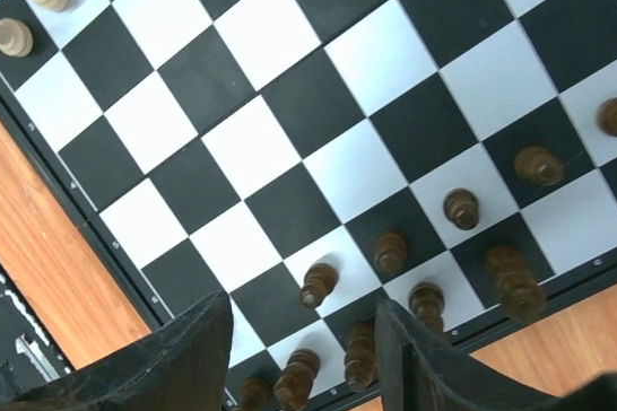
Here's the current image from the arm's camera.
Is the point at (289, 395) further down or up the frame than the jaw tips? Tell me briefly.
In the frame, the point at (289, 395) appears further down.
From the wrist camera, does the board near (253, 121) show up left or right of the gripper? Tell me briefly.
Compared with the jaws, the board near (253, 121) is off to the left.
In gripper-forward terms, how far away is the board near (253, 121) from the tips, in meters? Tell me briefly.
The gripper's remaining advance to be level with the board near (253, 121) is 0.107 meters.
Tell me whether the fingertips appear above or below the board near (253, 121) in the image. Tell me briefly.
In the image, the fingertips are below the board near (253, 121).
